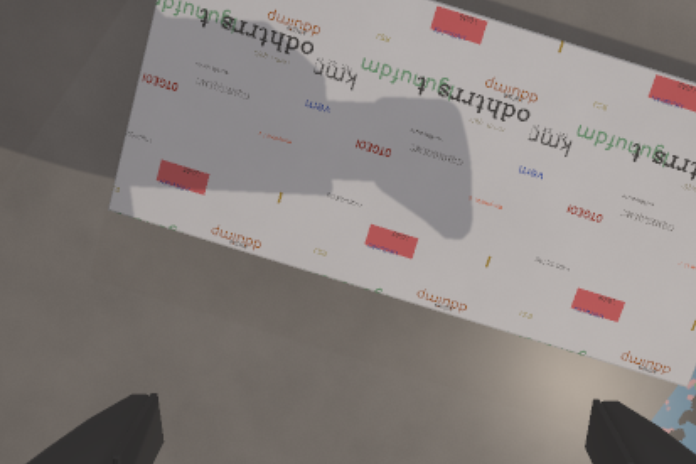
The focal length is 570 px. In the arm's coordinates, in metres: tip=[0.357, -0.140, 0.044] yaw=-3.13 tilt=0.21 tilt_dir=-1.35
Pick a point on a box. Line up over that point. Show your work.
Box: pixel (442, 156)
Going straight down, the gripper lands at: (389, 297)
Gap right in the picture: about 0.020 m
Gap up in the picture: about 0.062 m
Picture right, in the arm's axes = (cos(yaw), sin(yaw)) = (cos(-3.13), sin(-3.13)) = (-1.000, -0.012)
Picture up, in the arm's axes = (-sin(yaw), cos(yaw)) = (0.012, -1.000)
Move = gap right * picture right + gap up * picture up = 0.020 * (-1.000, -0.012) + 0.062 * (0.012, -1.000) = (-0.019, -0.062) m
Goal = tip + move = (0.357, -0.140) + (-0.019, -0.062) = (0.338, -0.202) m
Distance to move = sqrt((-0.019)^2 + (-0.062)^2) = 0.065 m
Lined up already (within 0.02 m)? 0.065 >= 0.02, so no
